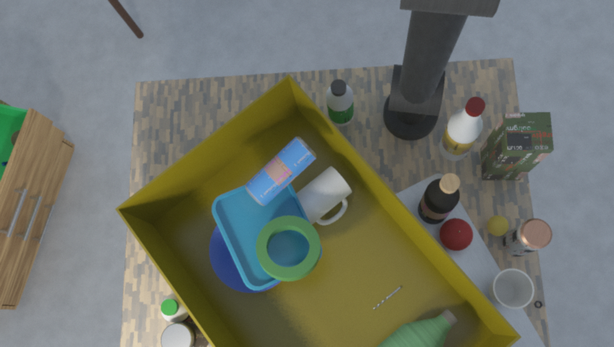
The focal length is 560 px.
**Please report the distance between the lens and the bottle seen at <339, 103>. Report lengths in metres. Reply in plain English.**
The estimated depth of the bottle seen at <339, 103> from the camera is 1.066 m.

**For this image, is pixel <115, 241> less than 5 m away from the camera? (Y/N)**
Y.

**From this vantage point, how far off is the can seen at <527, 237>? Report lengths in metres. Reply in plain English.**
Relative to the camera, the can seen at <527, 237> sits at a depth of 0.951 m.

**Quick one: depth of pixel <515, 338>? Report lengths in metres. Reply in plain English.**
The estimated depth of pixel <515, 338> from the camera is 0.877 m.

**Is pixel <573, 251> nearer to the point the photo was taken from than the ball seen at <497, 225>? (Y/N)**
N.

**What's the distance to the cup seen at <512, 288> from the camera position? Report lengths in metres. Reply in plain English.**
The camera sees the cup seen at <512, 288> at a depth of 1.055 m.

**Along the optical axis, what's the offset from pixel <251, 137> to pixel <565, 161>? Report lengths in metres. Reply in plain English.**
Depth-wise, pixel <565, 161> exceeds pixel <251, 137> by 0.680 m.

